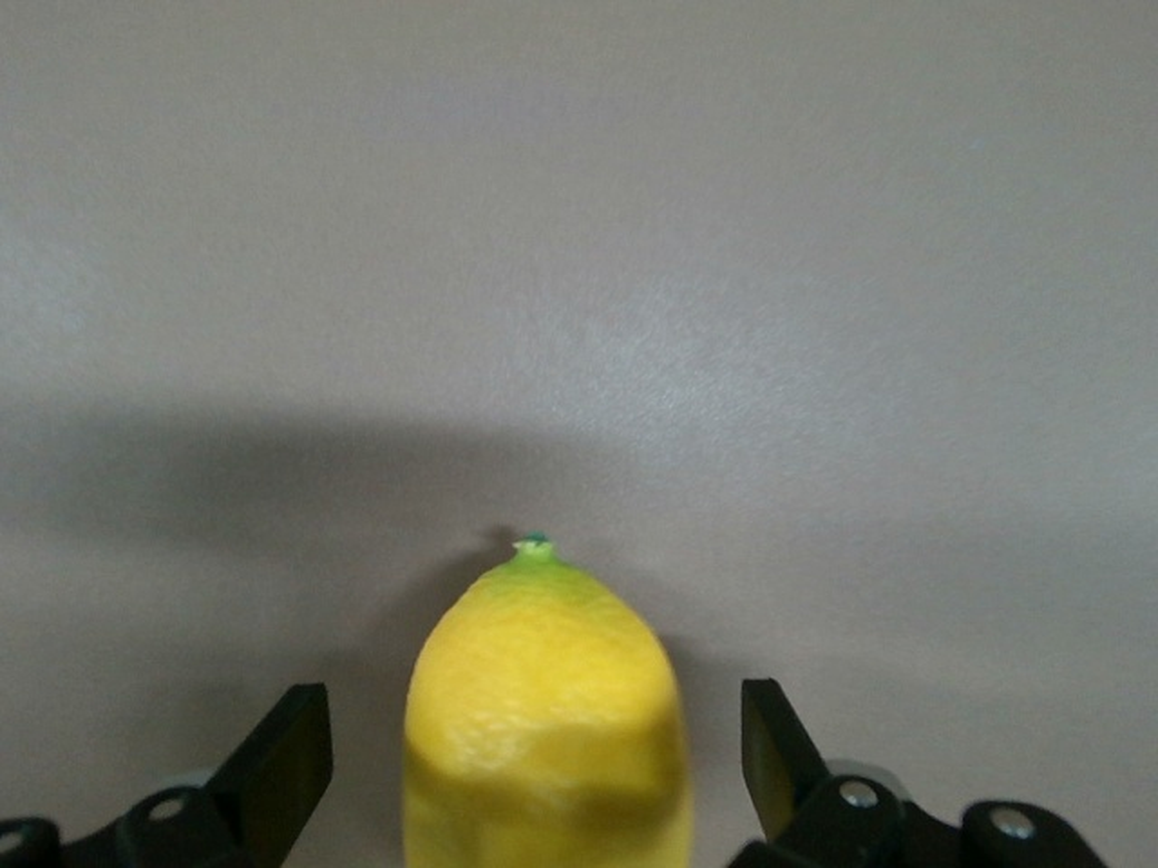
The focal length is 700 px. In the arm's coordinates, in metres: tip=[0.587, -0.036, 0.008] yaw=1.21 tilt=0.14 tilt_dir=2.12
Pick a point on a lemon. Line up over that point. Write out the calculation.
Lemon: pixel (547, 715)
Spot straight below the gripper: (537, 691)
Error right in the picture ≈ 0.001 m
Error up in the picture ≈ 0.011 m, ignoring height (the point only appears below the landing spot because of the viewpoint)
Picture right, in the arm's axes = (cos(yaw), sin(yaw)) = (cos(1.21), sin(1.21)) = (0.353, 0.936)
Picture up, in the arm's axes = (-sin(yaw), cos(yaw)) = (-0.936, 0.353)
Move = error right × picture right + error up × picture up = 0.001 × (0.353, 0.936) + 0.011 × (-0.936, 0.353) = (-0.010, 0.005) m
Target = tip + move = (0.587, -0.036) + (-0.010, 0.005) = (0.577, -0.031) m
Distance to move = √((-0.010)² + 0.005²) = 0.011 m
Lined up to begin with (within 0.02 m)? 0.011 < 0.02, so yes
